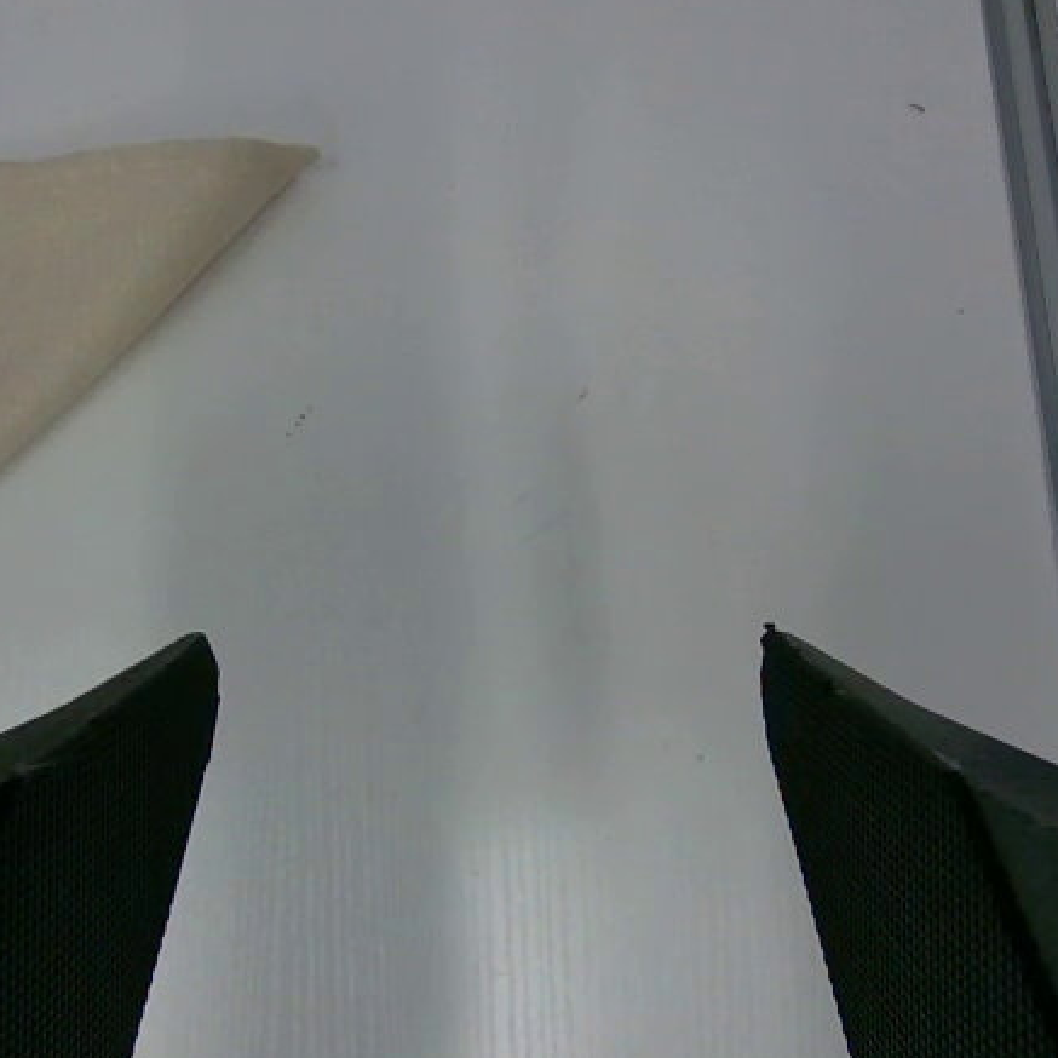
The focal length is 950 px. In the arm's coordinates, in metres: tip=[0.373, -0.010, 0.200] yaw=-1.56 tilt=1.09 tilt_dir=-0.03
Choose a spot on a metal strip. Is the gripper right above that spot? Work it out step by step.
Metal strip: at (1056, 342)
Where the gripper would land: (447, 692)
Gap right in the image ≈ 0.264 m
Gap up in the image ≈ 0.148 m
Image right, in the arm's axes = (cos(yaw), sin(yaw)) = (cos(-1.56), sin(-1.56)) = (0.011, -1.000)
Image up, in the arm's axes = (-sin(yaw), cos(yaw)) = (1.000, 0.011)
Move = gap right × image right + gap up × image up = 0.264 × (0.011, -1.000) + 0.148 × (1.000, 0.011) = (0.151, -0.262) m
Target = tip + move = (0.373, -0.010) + (0.151, -0.262) = (0.524, -0.272) m
Distance to move = √(0.151² + (-0.262)²) = 0.302 m
Lined up (within 0.02 m)? 0.302 ≥ 0.02, so no
